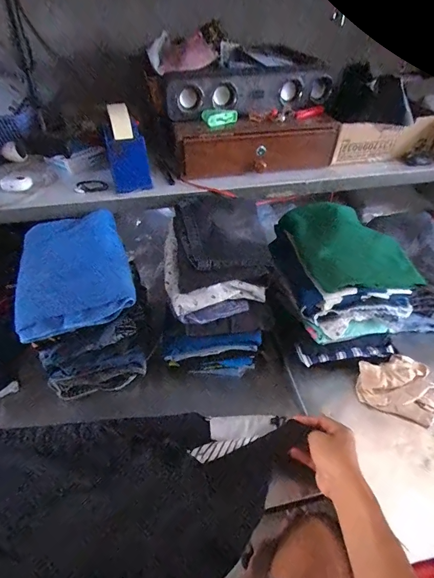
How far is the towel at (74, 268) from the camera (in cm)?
57.2
